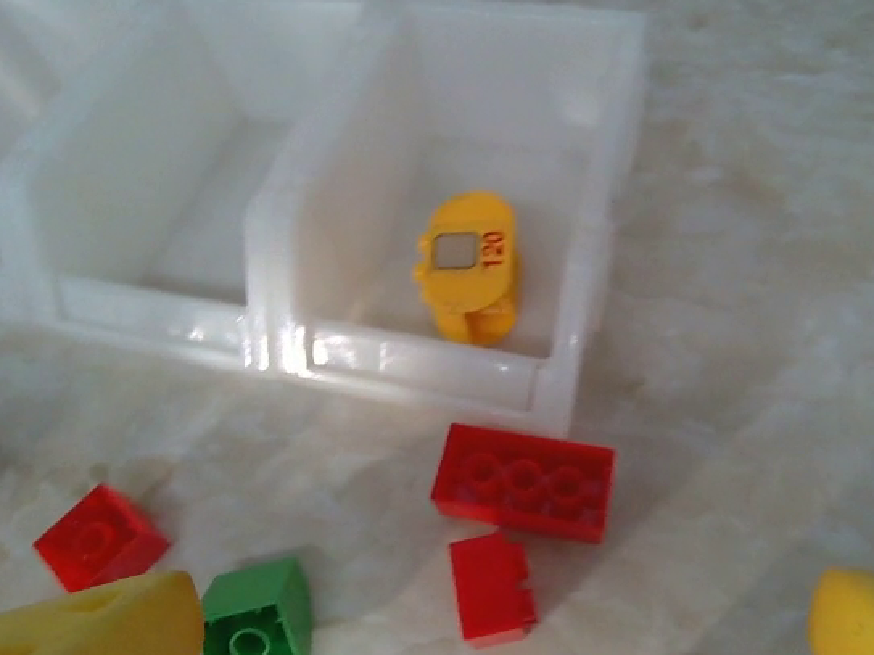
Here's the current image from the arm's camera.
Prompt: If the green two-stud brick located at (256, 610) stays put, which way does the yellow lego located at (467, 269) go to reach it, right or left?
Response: left

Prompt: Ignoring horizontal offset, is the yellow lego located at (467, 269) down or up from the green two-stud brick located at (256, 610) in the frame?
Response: up

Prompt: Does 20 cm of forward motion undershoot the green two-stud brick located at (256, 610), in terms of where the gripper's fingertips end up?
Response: no

